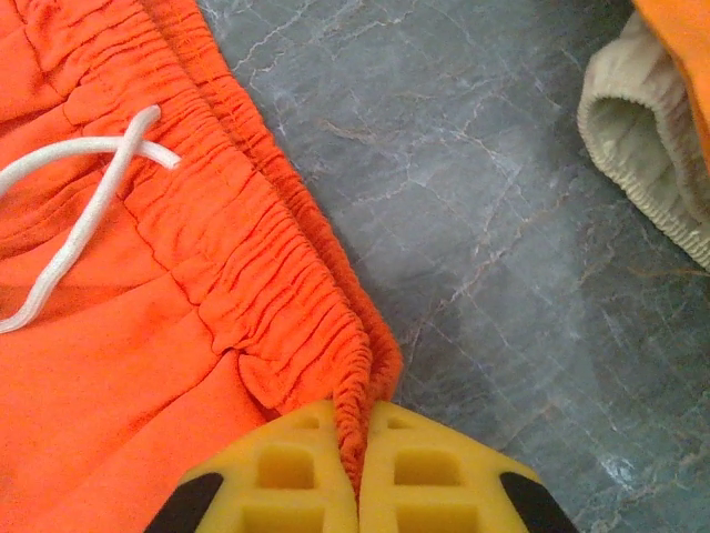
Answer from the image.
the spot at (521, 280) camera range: 0.149 m
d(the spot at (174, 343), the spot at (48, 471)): 0.060 m
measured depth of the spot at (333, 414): 0.084 m
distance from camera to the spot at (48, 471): 0.147 m
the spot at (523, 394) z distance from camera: 0.145 m
